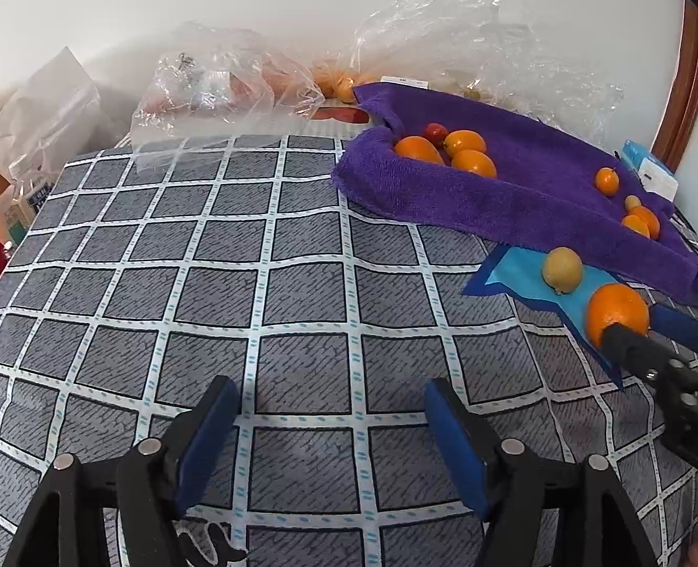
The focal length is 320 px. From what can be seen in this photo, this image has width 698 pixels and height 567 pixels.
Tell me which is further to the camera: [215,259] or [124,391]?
[215,259]

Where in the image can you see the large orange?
[616, 311]

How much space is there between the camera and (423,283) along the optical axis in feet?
0.524

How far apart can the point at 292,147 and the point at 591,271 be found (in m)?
0.243

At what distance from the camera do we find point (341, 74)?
339mm

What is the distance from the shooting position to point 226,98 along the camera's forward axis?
248 millimetres

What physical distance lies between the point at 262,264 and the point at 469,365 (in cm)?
10.8

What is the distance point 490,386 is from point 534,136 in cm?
32.6

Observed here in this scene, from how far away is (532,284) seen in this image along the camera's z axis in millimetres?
169

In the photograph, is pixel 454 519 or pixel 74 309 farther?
pixel 74 309

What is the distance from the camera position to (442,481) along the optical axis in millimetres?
95

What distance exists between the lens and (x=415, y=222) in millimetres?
191

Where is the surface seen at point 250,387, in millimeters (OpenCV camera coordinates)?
(-37, 40, 115)

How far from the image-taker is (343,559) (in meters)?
0.074

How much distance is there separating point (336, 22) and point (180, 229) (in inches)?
15.21

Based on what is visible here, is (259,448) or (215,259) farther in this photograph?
(215,259)

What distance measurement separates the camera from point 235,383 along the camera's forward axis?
0.115 meters

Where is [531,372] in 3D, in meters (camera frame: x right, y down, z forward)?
(0.083, 0.039, 0.126)
